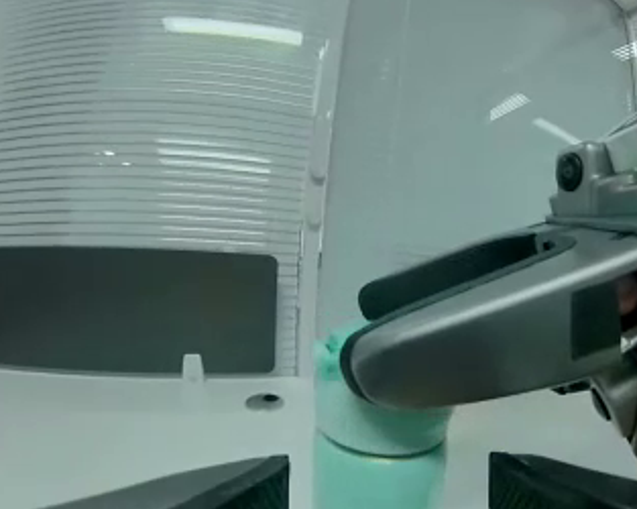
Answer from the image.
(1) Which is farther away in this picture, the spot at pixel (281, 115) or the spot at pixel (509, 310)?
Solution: the spot at pixel (281, 115)
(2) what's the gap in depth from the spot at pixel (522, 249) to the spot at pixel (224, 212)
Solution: 50.1 cm
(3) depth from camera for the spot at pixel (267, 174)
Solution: 64.6 cm
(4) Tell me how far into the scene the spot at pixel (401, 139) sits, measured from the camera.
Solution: 69.1 cm
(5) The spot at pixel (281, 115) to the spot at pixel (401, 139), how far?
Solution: 27.1 cm
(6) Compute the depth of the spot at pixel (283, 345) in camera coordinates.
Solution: 64.5 cm
